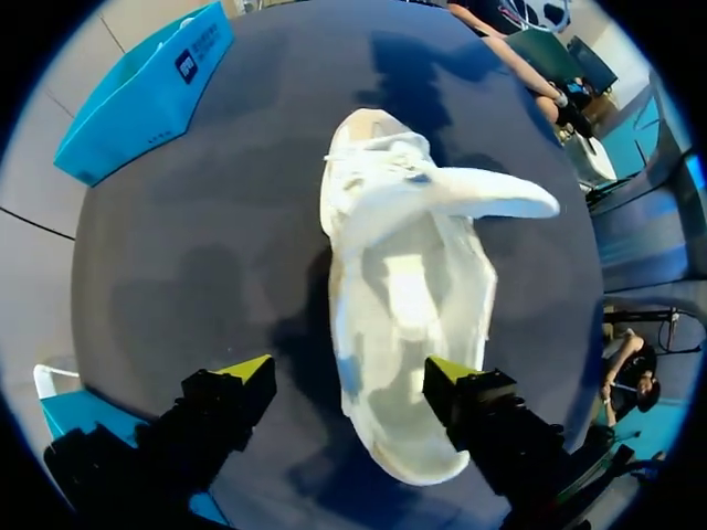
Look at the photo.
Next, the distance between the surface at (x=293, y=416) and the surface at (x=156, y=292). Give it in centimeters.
20.7cm

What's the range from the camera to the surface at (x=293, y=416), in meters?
0.188m

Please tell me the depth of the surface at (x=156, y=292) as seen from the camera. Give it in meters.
0.201m

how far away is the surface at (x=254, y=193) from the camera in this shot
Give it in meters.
0.221m

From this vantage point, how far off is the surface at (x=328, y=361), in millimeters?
198mm

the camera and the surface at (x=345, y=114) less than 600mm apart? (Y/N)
Y

